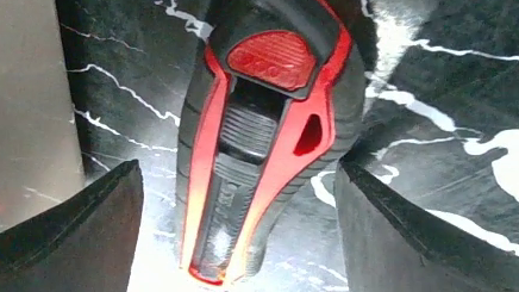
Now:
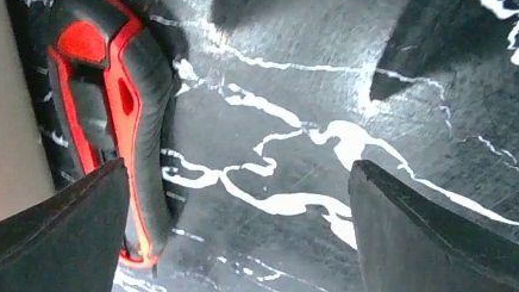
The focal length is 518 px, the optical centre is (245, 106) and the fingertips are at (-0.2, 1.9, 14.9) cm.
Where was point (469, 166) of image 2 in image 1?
out of view
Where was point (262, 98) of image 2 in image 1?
[408, 92]
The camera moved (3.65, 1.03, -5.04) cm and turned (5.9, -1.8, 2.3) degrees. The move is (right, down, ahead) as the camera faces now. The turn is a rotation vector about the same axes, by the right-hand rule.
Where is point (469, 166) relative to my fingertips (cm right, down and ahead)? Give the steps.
In image 1: out of view, so can't triangulate
Estimated depth ≈ 16.0 cm
Right of the camera = (x − centre x) × depth ÷ focal length = (469 − 245) × 16.0 ÷ 518 = 6.9 cm
Down from the camera = (y − centre y) × depth ÷ focal length = (166 − 106) × 16.0 ÷ 518 = 1.9 cm
Offset = (right, down, depth) − fingertips = (6.9, 1.9, 16.0) − (-0.2, 1.9, 14.9) = (7.1, 0.0, 1.1) cm
Would closing now pinch that exact spot? no
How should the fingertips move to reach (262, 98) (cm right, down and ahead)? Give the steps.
In image 1: (408, 92)
Lens distortion: small
With the camera's turn undone = (408, 92) rotated by (-5.9, 1.8, -2.3) degrees = (427, 139)
Shift in x = 427 − 262 = 165 px
Pixels from centre = 427 − 245 = 182 px
Depth = (focal length × move right − pixels from centre × move ahead) ÷ shift = (518 × 3.65 − 182 × (-5.04)) ÷ 165 = (1890.7 − (-917.28)) ÷ 165 = 2807.98 ÷ 165 = 17.0 cm
Right of the camera = (x − centre x) × depth ÷ focal length = (262 − 245) × 17.0 ÷ 518 = 0.6 cm
Down from the camera = (y − centre y) × depth ÷ focal length = (98 − 106) × 17.0 ÷ 518 = -0.3 cm
Offset = (right, down, depth) − fingertips = (0.6, -0.3, 17.0) − (-0.2, 1.9, 14.9) = (0.8, -2.2, 2.1) cm
Would closing now pinch that exact spot? no
